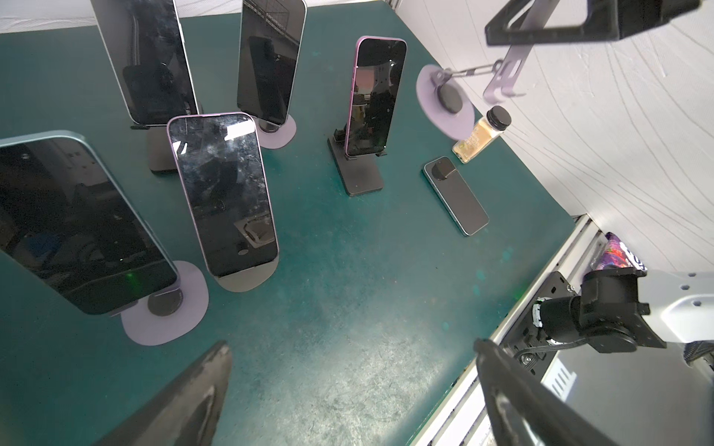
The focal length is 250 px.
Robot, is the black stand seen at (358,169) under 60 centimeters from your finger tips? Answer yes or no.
yes
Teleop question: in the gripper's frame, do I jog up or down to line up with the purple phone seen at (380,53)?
up
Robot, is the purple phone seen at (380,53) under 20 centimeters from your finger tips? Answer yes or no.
no
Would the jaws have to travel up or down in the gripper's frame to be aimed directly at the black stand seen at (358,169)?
down
